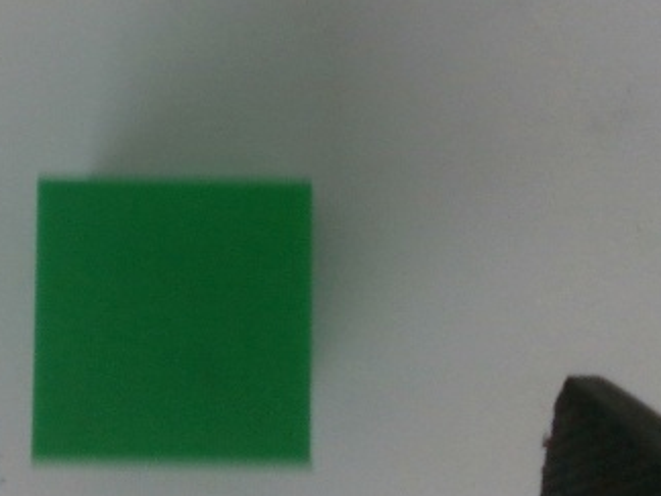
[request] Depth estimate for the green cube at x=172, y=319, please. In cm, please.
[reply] Its depth is about 16.5 cm.
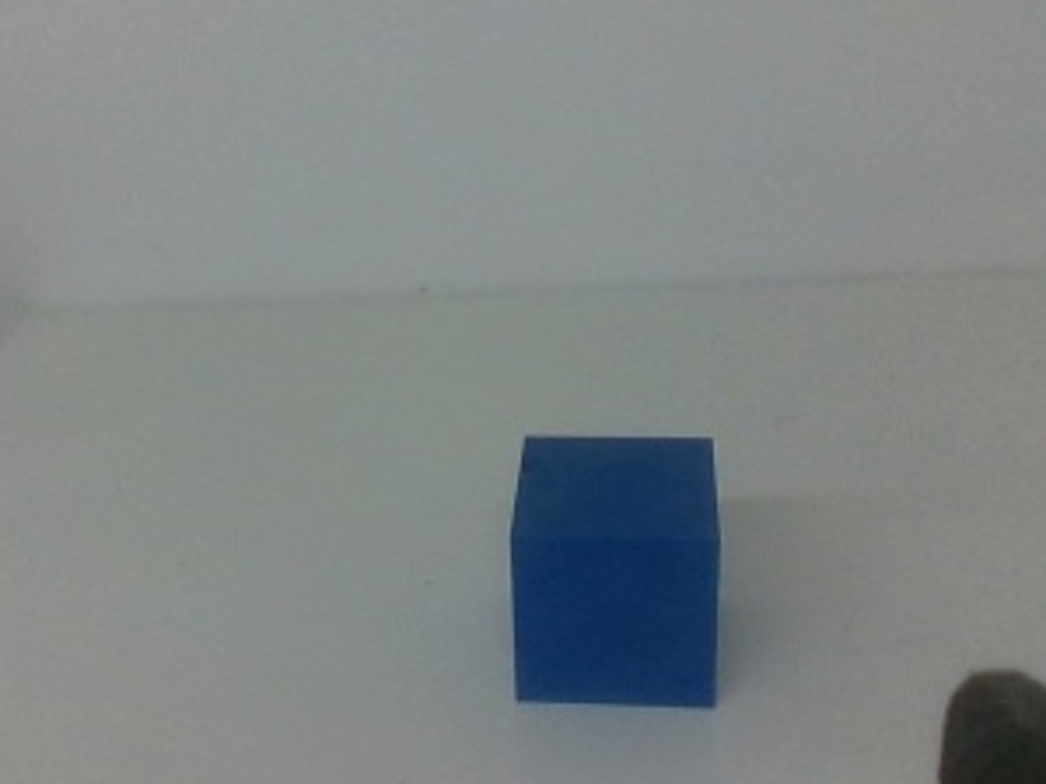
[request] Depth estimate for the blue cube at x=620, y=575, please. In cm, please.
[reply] Its depth is about 38.9 cm.
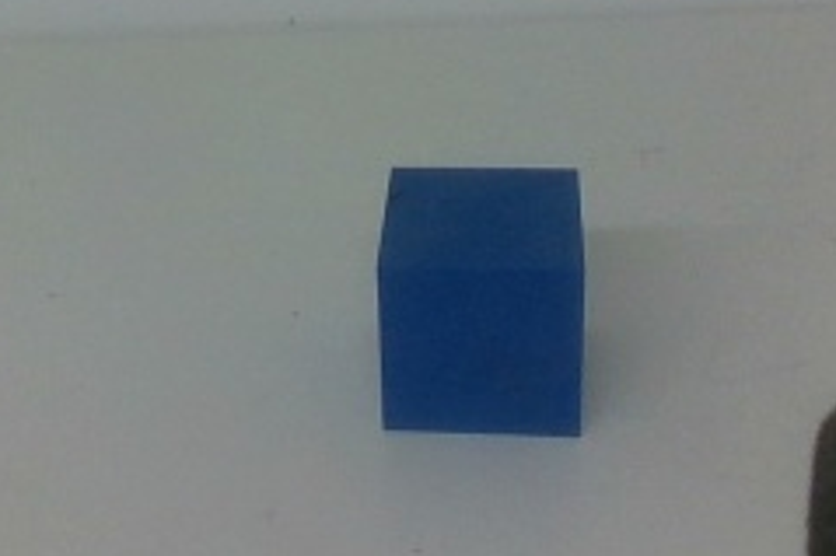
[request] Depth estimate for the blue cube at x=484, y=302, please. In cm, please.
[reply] Its depth is about 38.9 cm.
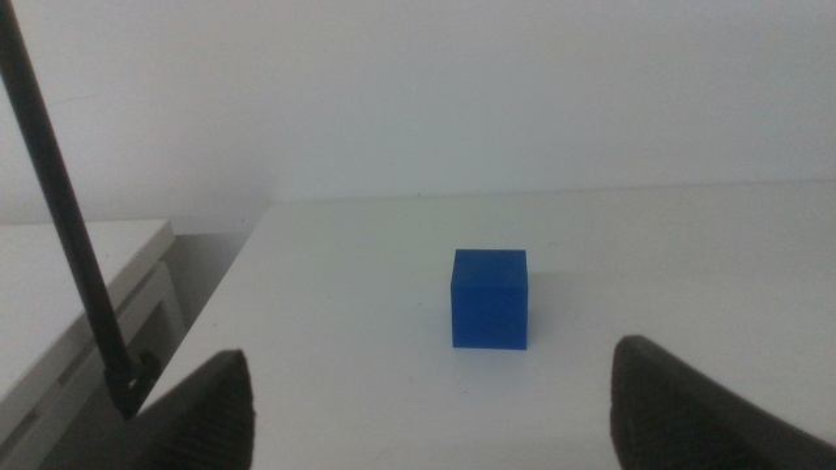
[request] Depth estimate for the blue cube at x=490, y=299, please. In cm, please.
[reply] Its depth is about 39.0 cm.
